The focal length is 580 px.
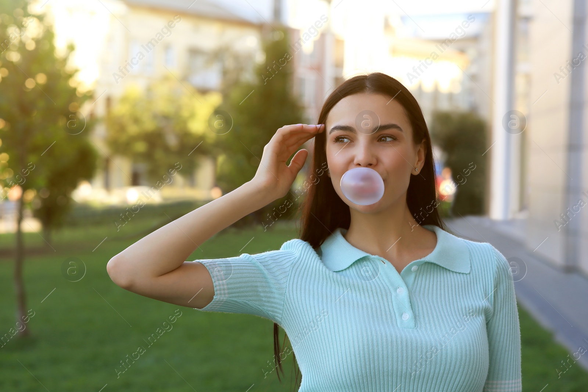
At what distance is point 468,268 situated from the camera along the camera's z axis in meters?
1.74

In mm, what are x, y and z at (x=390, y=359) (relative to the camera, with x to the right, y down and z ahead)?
(258, 436, 1543)

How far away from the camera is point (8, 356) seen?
233 inches

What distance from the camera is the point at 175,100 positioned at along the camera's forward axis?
2505 centimetres

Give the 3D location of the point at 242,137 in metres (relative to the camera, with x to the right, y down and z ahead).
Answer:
(-1.33, -1.53, 15.05)

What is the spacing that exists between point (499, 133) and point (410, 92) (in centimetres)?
846

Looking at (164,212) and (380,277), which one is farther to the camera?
(164,212)

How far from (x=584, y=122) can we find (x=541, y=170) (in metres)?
1.67

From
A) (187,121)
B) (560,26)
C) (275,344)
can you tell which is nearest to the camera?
(275,344)

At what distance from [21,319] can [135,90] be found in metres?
19.7

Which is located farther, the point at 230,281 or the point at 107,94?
the point at 107,94

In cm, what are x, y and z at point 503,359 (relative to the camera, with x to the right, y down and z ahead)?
(62, 48, 170)

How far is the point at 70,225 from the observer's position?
50.5 feet

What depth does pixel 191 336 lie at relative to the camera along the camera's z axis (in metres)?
6.62

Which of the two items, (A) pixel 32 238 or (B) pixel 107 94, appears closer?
(A) pixel 32 238

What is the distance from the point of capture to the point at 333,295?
5.35 ft

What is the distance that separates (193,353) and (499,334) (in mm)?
4702

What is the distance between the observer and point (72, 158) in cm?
1185

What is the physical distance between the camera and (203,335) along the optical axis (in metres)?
6.67

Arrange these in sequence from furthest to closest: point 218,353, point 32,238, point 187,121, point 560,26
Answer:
point 187,121 > point 32,238 > point 560,26 > point 218,353

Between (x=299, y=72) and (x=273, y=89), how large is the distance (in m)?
11.1

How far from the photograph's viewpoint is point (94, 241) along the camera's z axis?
15.7m

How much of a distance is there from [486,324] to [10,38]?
20.1 ft
